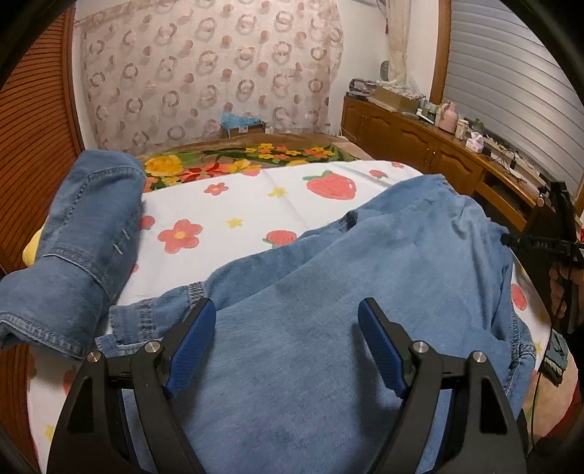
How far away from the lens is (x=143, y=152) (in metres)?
1.559

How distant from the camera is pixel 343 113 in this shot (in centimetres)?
190.9

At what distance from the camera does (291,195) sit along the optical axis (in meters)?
0.301

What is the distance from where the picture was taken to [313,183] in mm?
326

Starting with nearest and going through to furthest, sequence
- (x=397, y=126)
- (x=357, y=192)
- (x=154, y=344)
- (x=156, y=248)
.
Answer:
(x=154, y=344)
(x=156, y=248)
(x=357, y=192)
(x=397, y=126)

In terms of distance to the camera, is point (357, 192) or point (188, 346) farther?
point (357, 192)

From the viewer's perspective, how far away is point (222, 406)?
3.76 inches

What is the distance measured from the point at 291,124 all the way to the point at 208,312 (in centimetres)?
207.5

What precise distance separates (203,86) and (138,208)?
1.788 metres

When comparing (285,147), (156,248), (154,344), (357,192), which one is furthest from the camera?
(285,147)

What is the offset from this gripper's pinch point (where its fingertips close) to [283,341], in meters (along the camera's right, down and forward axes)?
(-0.002, 0.023, -0.005)

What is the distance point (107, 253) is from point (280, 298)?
15.4 centimetres

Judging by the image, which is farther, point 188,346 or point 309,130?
point 309,130

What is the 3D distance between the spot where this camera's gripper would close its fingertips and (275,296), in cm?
2.0

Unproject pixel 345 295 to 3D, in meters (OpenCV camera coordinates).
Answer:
(0.039, 0.034, 0.144)

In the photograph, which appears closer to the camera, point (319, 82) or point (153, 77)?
point (153, 77)

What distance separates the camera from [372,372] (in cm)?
10.4

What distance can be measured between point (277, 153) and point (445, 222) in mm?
951

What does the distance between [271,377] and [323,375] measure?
0.029 m

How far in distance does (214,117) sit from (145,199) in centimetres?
170.3

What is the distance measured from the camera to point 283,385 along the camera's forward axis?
10.6cm

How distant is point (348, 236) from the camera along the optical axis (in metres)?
0.181

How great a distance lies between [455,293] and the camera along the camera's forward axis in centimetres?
15.0

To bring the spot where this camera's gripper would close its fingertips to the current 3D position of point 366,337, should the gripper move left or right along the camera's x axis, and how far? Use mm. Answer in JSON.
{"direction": "right", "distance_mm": 40}

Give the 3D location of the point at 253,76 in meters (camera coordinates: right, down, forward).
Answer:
(-0.278, -1.389, 1.469)

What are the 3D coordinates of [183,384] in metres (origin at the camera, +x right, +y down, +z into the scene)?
(-0.038, 0.051, 0.065)

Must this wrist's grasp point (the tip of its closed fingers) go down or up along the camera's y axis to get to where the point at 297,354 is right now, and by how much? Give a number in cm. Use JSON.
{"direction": "down", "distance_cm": 2.9}
